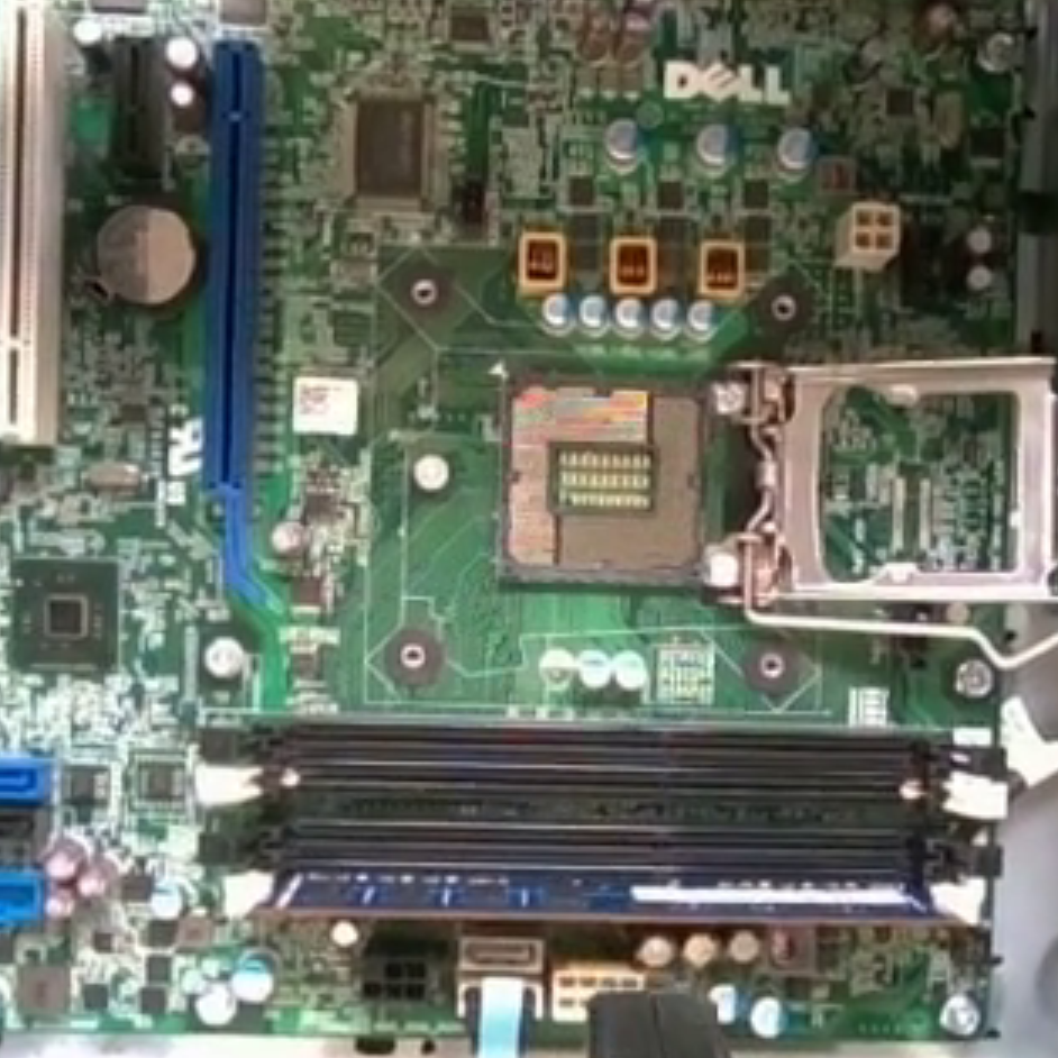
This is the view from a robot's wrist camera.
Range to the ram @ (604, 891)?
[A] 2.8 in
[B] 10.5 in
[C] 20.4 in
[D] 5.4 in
B
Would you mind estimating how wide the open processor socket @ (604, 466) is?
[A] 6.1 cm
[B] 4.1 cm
B
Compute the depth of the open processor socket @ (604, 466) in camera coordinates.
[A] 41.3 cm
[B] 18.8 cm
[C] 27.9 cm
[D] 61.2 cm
C
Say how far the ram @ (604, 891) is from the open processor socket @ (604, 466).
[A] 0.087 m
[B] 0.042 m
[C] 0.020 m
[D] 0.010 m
A
